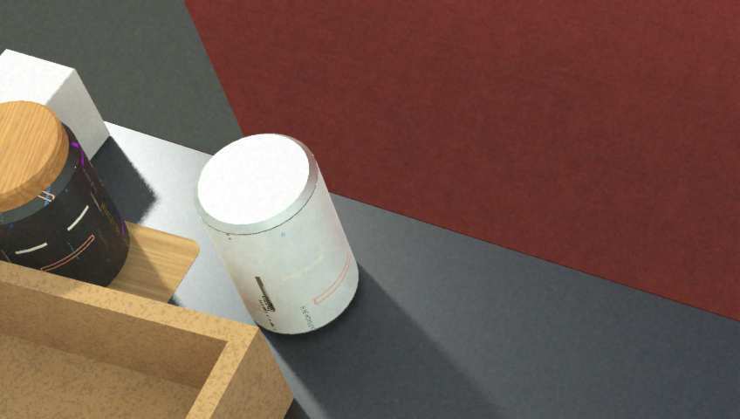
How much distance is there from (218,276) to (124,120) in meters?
1.343

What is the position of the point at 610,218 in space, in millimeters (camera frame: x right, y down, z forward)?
(231, 9, 1443)

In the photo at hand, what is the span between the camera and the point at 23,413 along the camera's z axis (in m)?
0.926

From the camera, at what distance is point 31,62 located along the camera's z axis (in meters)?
1.026

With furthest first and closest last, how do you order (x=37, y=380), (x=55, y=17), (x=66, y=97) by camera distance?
1. (x=55, y=17)
2. (x=66, y=97)
3. (x=37, y=380)

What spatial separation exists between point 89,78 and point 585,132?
1.182 m

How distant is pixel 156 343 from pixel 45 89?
0.735 ft

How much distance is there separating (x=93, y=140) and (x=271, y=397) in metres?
0.278

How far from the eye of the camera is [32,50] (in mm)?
2415

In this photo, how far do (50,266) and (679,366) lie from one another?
1.269 ft

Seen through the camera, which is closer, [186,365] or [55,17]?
[186,365]

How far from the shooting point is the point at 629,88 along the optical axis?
1.273m

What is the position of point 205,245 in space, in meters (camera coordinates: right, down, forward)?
(-0.107, 0.024, 0.981)

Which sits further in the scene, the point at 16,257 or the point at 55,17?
the point at 55,17

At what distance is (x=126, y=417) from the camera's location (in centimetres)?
90.6

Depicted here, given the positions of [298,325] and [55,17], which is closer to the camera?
[298,325]

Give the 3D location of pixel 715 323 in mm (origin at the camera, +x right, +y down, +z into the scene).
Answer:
(197, 65, 858)

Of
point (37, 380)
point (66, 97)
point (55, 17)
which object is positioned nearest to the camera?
point (37, 380)

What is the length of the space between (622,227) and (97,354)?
662 millimetres

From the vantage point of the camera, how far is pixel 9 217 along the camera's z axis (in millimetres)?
897

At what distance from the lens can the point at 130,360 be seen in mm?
915

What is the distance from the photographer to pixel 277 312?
89.7cm

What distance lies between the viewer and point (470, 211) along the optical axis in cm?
156.6
